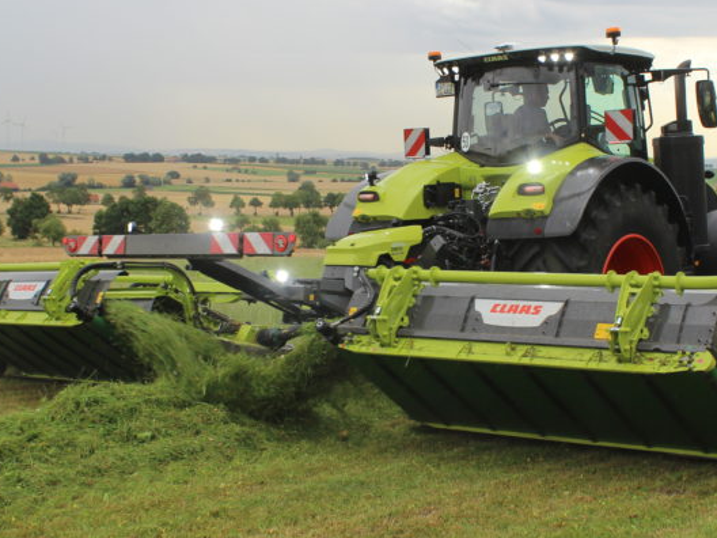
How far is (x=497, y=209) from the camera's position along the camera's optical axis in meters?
6.62

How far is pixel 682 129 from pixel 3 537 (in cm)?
578

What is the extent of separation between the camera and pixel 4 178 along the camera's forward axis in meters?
49.0

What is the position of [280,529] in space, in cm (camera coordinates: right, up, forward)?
(-34, -114, 483)

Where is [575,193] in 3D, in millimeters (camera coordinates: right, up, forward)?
(1307, 455, 6496)

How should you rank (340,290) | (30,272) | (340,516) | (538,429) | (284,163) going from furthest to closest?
(284,163) → (30,272) → (340,290) → (538,429) → (340,516)

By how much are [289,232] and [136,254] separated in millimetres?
1094

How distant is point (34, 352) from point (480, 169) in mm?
3760

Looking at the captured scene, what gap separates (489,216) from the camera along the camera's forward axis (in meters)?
6.70

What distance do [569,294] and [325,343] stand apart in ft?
5.82

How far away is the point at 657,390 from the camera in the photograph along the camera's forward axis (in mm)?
5247

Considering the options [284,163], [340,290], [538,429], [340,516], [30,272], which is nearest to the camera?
[340,516]

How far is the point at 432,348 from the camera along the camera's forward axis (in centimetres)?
590

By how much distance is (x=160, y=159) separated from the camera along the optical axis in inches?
2366

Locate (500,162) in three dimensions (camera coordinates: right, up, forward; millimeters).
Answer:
(1044, 784, 7950)

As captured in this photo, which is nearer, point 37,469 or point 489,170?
point 37,469

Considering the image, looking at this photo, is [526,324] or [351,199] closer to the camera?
[526,324]

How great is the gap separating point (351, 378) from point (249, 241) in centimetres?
118

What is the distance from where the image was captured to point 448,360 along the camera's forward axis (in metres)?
5.80

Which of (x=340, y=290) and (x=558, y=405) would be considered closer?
(x=558, y=405)

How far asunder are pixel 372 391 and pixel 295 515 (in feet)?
7.15

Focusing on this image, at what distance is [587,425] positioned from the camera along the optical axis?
582 centimetres

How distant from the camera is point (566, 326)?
18.1 feet
